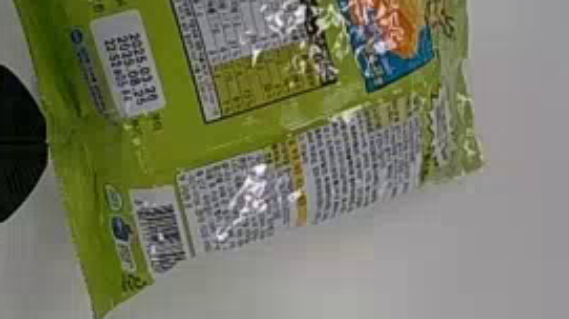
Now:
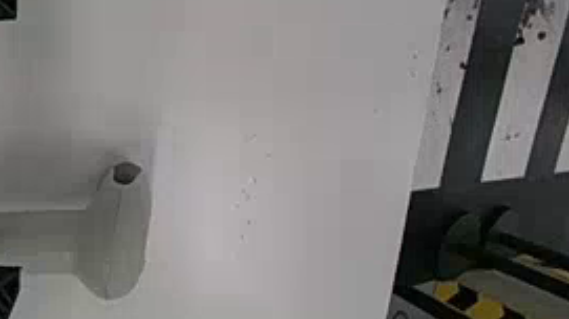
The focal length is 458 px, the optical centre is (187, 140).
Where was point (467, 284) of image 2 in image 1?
out of view
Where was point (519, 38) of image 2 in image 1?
out of view
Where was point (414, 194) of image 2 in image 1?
out of view
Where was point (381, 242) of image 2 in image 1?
out of view
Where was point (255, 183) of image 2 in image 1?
out of view
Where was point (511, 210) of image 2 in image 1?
out of view
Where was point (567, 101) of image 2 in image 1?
out of view
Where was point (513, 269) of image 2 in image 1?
out of view
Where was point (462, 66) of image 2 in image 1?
out of view
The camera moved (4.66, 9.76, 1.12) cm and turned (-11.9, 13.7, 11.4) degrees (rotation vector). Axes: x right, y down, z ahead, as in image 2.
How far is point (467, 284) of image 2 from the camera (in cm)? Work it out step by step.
In image 1: out of view, so can't triangulate
Estimated depth ≈ 204.4 cm
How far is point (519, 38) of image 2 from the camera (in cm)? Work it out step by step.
In image 1: out of view, so can't triangulate
Estimated depth ≈ 193.6 cm
